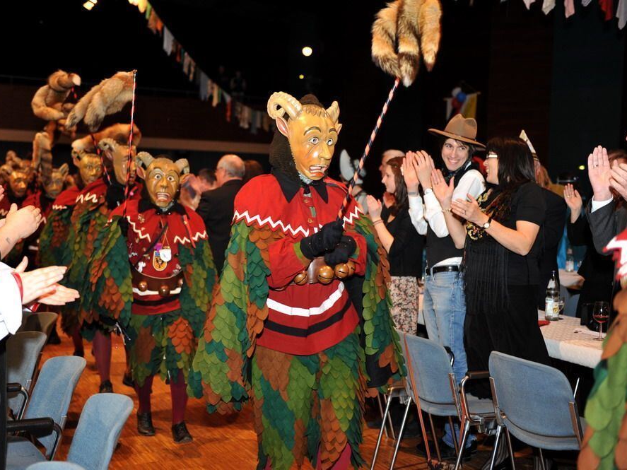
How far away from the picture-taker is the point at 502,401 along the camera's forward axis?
2.96 m

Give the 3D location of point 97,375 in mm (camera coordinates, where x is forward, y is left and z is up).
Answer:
(5831, 1803, -1172)

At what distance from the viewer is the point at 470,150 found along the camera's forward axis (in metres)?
4.07

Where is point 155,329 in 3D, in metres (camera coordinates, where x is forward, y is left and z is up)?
(4.27, 0.96, -0.57)

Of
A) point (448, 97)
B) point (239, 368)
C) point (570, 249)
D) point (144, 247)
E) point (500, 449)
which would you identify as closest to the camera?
point (239, 368)

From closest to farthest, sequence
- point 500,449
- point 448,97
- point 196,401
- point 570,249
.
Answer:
point 500,449 → point 196,401 → point 570,249 → point 448,97

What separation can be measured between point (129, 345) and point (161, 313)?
11.9 inches

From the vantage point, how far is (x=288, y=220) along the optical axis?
2831 mm

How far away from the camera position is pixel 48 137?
23.5ft

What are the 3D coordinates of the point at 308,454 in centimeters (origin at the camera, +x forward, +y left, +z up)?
(291, 2, -91)

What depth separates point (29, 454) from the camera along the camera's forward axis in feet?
9.30

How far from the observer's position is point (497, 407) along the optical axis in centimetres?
305

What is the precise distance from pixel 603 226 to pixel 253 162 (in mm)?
4641

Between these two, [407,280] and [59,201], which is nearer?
[407,280]

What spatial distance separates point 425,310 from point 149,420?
1.88 metres

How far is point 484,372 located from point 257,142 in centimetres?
1281

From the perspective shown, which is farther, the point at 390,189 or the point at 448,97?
the point at 448,97

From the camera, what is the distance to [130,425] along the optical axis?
4593mm

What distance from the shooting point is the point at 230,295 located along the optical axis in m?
2.76

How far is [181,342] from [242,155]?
38.9 feet

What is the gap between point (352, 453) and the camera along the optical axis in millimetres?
2941

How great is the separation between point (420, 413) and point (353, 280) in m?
1.00

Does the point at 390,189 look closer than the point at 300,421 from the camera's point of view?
No
